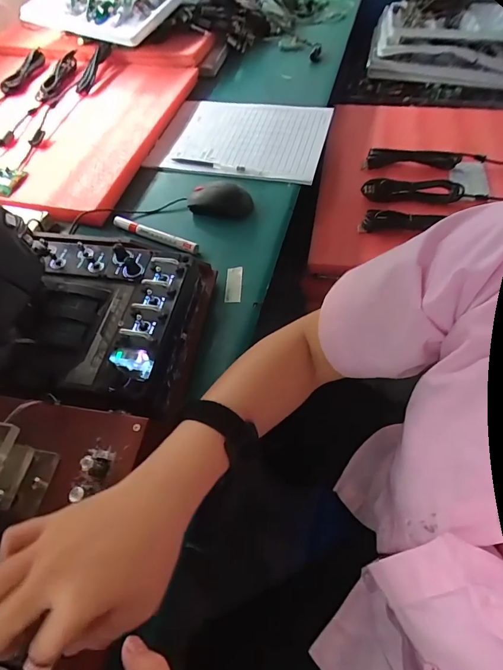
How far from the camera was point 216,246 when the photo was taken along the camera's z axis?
22.21 inches

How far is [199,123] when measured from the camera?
27.56 inches

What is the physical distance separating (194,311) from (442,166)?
50.7 centimetres

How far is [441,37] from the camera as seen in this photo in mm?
841

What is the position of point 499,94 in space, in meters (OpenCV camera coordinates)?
(0.546, -0.529, 0.874)

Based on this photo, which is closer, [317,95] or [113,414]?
[113,414]

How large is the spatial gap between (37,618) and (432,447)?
270 mm

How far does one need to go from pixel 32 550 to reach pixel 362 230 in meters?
0.568

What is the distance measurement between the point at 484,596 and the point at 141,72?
902 millimetres

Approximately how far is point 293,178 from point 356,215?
12.3cm

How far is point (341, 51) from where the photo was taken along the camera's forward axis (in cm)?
82.2

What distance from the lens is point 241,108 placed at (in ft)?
2.396

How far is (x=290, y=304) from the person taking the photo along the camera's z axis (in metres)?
0.671

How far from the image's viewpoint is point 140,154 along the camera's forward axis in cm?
64.2

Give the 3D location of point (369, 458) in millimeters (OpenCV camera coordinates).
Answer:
(167, 176, 564)

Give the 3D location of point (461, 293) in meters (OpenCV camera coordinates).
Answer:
(0.140, -0.028, 0.264)

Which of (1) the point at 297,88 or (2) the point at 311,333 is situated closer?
(2) the point at 311,333

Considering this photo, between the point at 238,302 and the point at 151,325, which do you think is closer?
the point at 151,325

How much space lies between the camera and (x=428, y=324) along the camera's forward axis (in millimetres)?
290

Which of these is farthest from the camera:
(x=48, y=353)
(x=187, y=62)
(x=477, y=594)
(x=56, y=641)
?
(x=187, y=62)

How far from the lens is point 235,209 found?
0.588 m

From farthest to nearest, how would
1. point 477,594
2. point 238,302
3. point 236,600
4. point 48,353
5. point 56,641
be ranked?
1. point 236,600
2. point 238,302
3. point 48,353
4. point 56,641
5. point 477,594

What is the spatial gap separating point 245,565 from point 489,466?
0.583 metres
